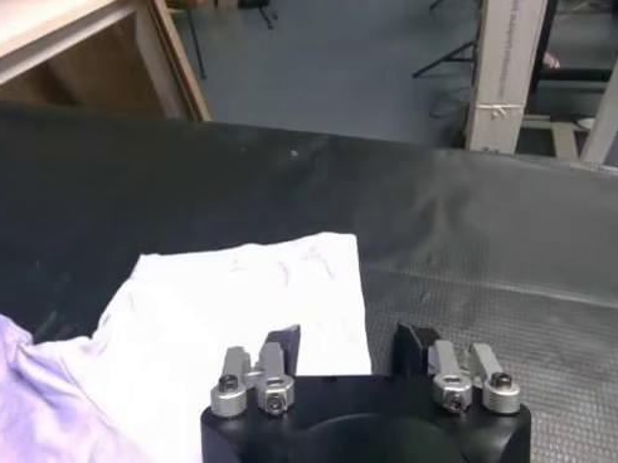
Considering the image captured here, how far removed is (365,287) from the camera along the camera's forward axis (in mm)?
260

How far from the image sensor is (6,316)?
28.6 cm

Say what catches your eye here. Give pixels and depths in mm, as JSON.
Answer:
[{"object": "sleeve", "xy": [252, 302], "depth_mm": 261}]

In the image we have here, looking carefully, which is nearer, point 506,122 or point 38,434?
point 38,434

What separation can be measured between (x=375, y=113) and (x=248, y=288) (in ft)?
5.966

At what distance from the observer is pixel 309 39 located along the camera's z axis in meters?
2.730

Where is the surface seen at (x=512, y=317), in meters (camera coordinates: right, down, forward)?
(0.116, 0.049, 0.229)

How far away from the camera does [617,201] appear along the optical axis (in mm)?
276

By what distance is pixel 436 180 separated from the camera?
0.320 m

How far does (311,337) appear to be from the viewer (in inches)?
9.36

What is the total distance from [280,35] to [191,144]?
2.724 m

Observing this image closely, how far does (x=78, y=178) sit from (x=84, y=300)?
156 mm

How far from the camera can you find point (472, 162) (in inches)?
12.93

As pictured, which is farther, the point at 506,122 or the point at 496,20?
the point at 506,122

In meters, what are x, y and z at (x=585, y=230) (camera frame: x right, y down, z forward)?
(0.183, 0.000, 0.263)

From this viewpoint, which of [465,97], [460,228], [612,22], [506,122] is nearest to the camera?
[460,228]

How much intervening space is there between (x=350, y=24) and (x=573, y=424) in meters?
3.029

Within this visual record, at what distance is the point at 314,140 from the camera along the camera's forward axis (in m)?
0.383
